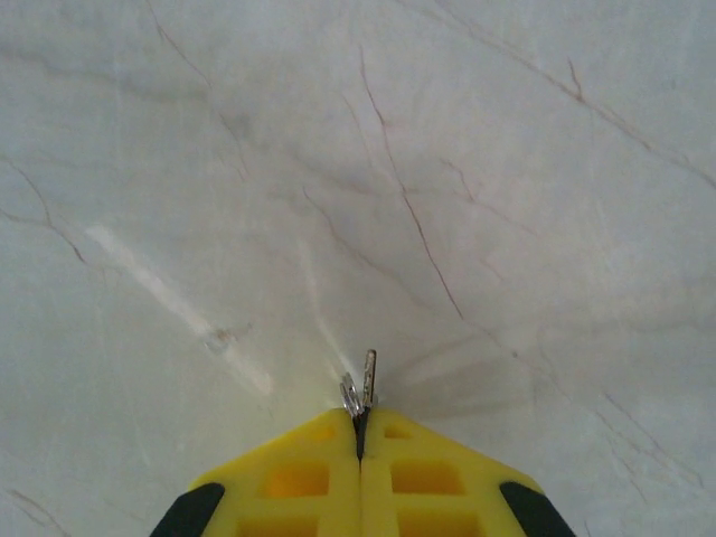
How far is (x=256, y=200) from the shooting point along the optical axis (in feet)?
0.317

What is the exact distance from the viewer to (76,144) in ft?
0.320

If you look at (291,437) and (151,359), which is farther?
(151,359)

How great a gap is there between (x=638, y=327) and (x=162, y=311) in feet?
0.350

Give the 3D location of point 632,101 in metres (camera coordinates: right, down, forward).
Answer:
(0.056, -0.034, 0.088)

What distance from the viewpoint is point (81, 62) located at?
0.311 ft

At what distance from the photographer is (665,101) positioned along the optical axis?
0.087 meters

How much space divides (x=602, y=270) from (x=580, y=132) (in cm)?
2.9

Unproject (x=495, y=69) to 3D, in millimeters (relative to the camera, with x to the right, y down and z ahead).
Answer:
(29, -41, 89)

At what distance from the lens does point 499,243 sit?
9.4cm

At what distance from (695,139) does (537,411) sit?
0.065 m

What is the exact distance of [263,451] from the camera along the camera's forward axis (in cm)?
7.4

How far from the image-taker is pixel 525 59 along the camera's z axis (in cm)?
8.8

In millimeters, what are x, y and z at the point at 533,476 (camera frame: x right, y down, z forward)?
(42, 48, 102)

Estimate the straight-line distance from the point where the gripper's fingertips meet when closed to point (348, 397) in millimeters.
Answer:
11

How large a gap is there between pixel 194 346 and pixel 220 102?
0.055m

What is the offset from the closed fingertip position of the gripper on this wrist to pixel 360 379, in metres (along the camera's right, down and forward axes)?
(0.000, -0.010, 0.008)

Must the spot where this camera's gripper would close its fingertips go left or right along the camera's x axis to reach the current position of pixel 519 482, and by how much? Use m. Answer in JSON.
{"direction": "right", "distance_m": 0.023}

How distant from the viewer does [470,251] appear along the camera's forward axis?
9.5 cm

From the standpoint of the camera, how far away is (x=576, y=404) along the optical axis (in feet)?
0.322

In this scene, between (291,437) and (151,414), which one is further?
(151,414)

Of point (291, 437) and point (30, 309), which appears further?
point (30, 309)

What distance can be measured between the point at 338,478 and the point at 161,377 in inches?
2.31

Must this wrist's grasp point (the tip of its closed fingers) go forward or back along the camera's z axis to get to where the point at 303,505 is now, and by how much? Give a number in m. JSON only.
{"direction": "back", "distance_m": 0.033}

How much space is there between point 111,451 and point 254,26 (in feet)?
0.347
